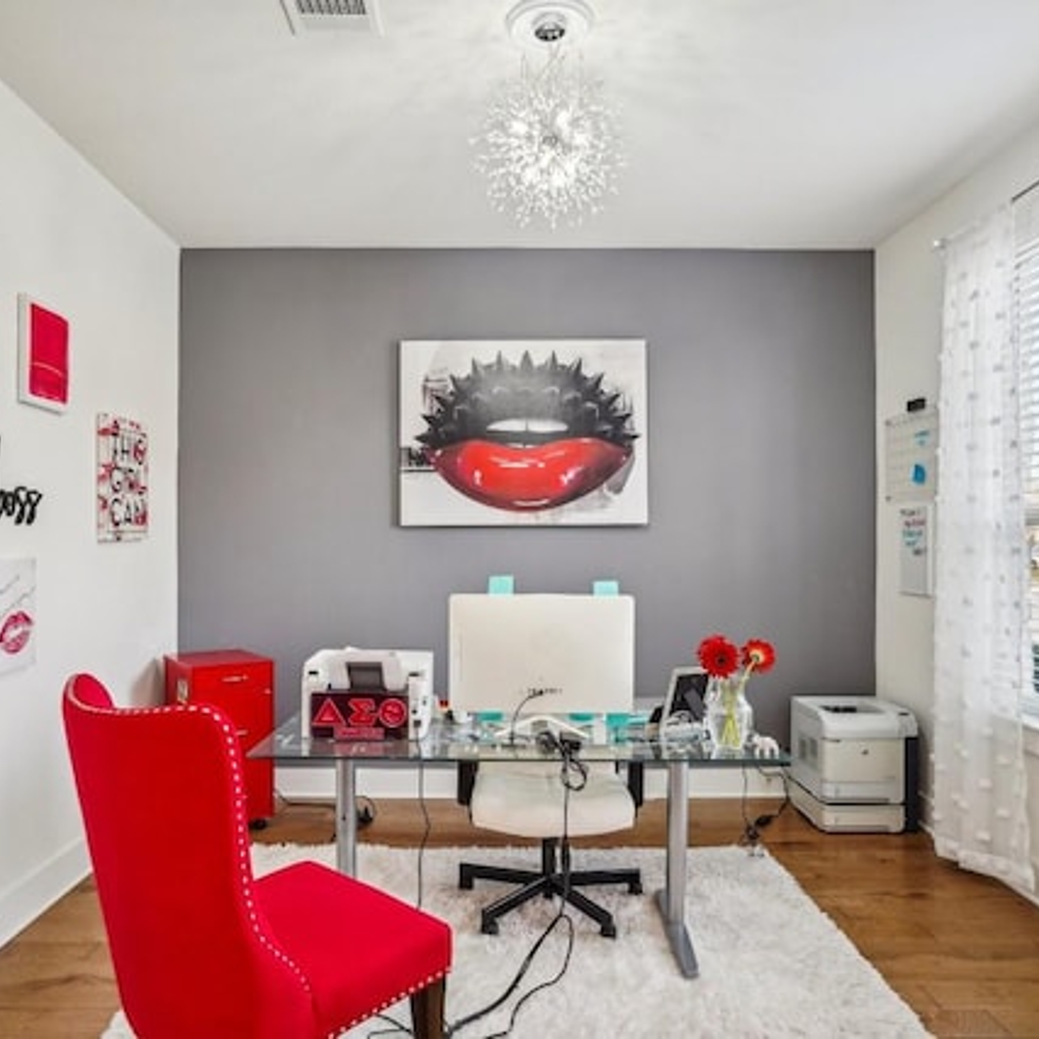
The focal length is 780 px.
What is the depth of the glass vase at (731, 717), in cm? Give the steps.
Endpoints: (734, 675), (734, 750)
Actual size ≈ 22.7 cm
Size in pixels = 750 - 675 = 75 px
Distance from the camera = focal length · actual size / size in pixels = 780 · 22.7 / 75 = 236.1 cm
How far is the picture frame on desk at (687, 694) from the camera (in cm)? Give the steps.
Endpoints: (690, 666), (689, 722)
Actual size ≈ 17.8 cm
Size in pixels = √((690 - 689)² + (722 - 666)²) = 56 px
Distance from the camera = focal length · actual size / size in pixels = 780 · 17.8 / 56 = 247.9 cm
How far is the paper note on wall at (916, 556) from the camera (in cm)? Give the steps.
Endpoints: (917, 504), (917, 596)
Actual size ≈ 40.7 cm
Size in pixels = 596 - 504 = 92 px
Distance from the camera = focal length · actual size / size in pixels = 780 · 40.7 / 92 = 345.1 cm
